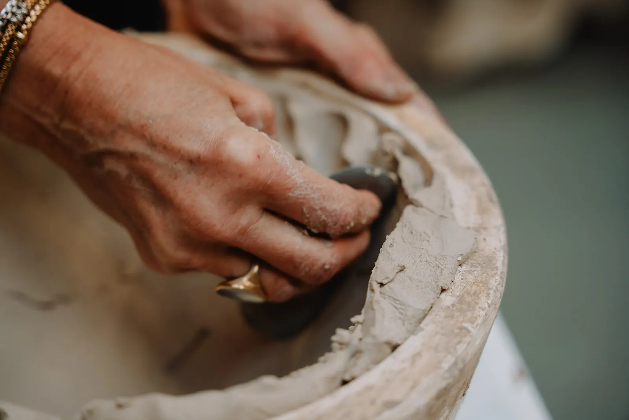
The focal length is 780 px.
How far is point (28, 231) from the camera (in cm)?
40.4
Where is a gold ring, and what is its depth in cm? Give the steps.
Pixel: (244, 287)
Opposite edges: (216, 291), (260, 285)
Apparent size = √((260 - 216)² + (291 - 285)²) = 44 px
Physical size ≈ 2.0 cm
Distance from the camera = focal length · physical size / apparent size = 780 · 2.0 / 44 = 35.5 cm
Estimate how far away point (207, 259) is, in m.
0.350
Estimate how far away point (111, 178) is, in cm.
34.5
